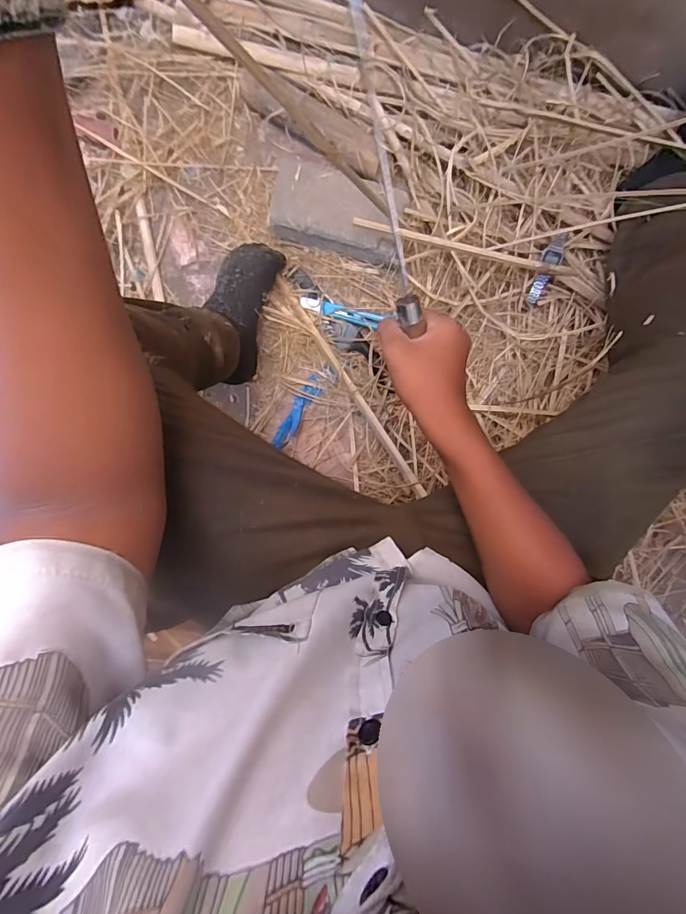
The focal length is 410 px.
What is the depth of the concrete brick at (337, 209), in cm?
64.9
